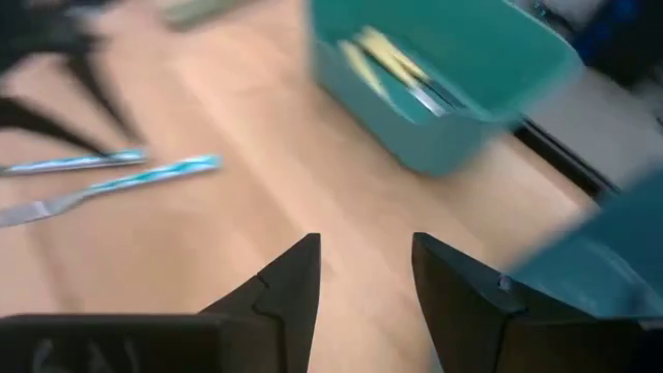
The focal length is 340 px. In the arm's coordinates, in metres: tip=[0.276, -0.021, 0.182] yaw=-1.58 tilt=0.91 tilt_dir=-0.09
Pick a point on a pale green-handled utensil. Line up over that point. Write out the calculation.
Pale green-handled utensil: pixel (22, 213)
Where the gripper would land: (321, 333)
Offset right in the image ~ -0.273 m
Offset up in the image ~ 0.092 m
Image right, in the arm's axes = (cos(yaw), sin(yaw)) = (cos(-1.58), sin(-1.58)) = (-0.009, -1.000)
Image up, in the arm's axes = (-sin(yaw), cos(yaw)) = (1.000, -0.009)
Move = offset right * image right + offset up * image up = -0.273 * (-0.009, -1.000) + 0.092 * (1.000, -0.009) = (0.094, 0.272) m
New position = tip + move = (0.276, -0.021) + (0.094, 0.272) = (0.370, 0.251) m
Distance to move = sqrt(0.094**2 + 0.272**2) = 0.288 m
Lined up already (within 0.02 m)? 0.288 >= 0.02, so no
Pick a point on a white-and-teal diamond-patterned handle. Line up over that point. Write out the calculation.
White-and-teal diamond-patterned handle: pixel (203, 164)
Where the gripper would land: (321, 333)
Offset right in the image ~ -0.128 m
Offset up in the image ~ 0.161 m
Image right, in the arm's axes = (cos(yaw), sin(yaw)) = (cos(-1.58), sin(-1.58)) = (-0.009, -1.000)
Image up, in the arm's axes = (-sin(yaw), cos(yaw)) = (1.000, -0.009)
Move = offset right * image right + offset up * image up = -0.128 * (-0.009, -1.000) + 0.161 * (1.000, -0.009) = (0.162, 0.127) m
New position = tip + move = (0.276, -0.021) + (0.162, 0.127) = (0.438, 0.106) m
Distance to move = sqrt(0.162**2 + 0.127**2) = 0.206 m
Lined up already (within 0.02 m)? 0.206 >= 0.02, so no
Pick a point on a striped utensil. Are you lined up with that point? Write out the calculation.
Striped utensil: pixel (130, 156)
Where the gripper would land: (321, 333)
Offset right in the image ~ -0.203 m
Offset up in the image ~ 0.162 m
Image right, in the arm's axes = (cos(yaw), sin(yaw)) = (cos(-1.58), sin(-1.58)) = (-0.009, -1.000)
Image up, in the arm's axes = (-sin(yaw), cos(yaw)) = (1.000, -0.009)
Move = offset right * image right + offset up * image up = -0.203 * (-0.009, -1.000) + 0.162 * (1.000, -0.009) = (0.164, 0.202) m
New position = tip + move = (0.276, -0.021) + (0.164, 0.202) = (0.440, 0.181) m
Distance to move = sqrt(0.164**2 + 0.202**2) = 0.260 m
Lined up (within 0.02 m)? 0.260 >= 0.02, so no
